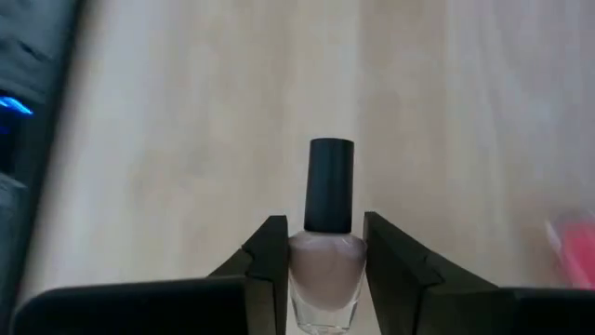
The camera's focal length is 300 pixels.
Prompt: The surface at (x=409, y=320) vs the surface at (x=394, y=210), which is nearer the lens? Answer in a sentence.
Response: The closer one is the surface at (x=409, y=320).

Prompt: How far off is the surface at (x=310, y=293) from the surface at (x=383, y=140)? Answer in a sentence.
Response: It comes to 0.098 m.

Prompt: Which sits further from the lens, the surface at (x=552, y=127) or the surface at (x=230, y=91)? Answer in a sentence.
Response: The more distant is the surface at (x=230, y=91).

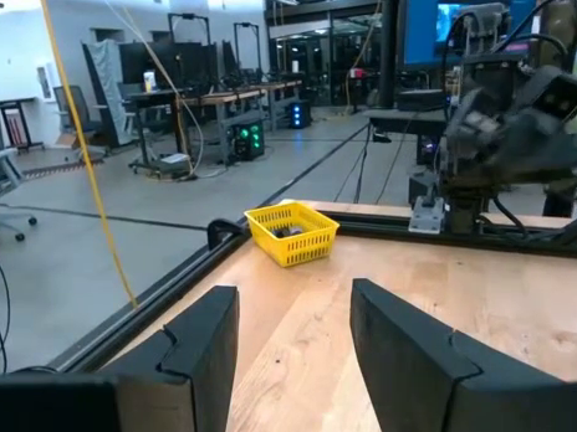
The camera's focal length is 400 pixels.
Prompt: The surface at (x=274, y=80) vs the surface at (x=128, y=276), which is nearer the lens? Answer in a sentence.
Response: The closer one is the surface at (x=128, y=276).

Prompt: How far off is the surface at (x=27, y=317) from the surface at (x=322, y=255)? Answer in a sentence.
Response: It comes to 2.078 m.

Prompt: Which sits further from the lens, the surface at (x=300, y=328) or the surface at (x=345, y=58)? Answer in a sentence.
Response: The more distant is the surface at (x=345, y=58).

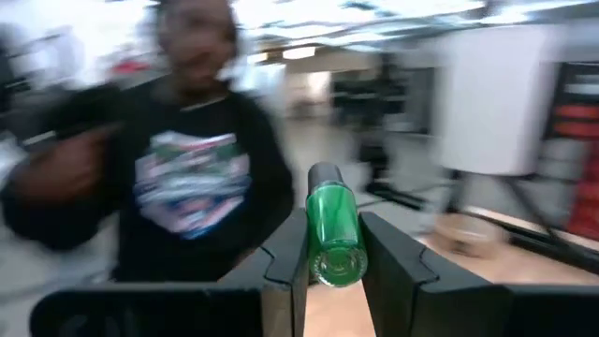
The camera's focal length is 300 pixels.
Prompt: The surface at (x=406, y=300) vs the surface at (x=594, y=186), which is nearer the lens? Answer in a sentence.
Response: The closer one is the surface at (x=406, y=300).

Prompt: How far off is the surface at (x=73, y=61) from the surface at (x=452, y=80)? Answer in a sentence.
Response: It comes to 2.874 m.

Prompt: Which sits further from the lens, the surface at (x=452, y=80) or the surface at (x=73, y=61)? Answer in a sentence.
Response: The more distant is the surface at (x=73, y=61).

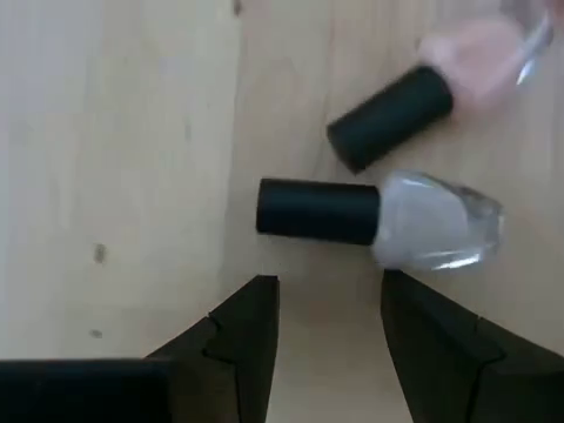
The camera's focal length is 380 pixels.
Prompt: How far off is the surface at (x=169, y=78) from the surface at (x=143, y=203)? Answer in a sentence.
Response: It comes to 0.038 m.

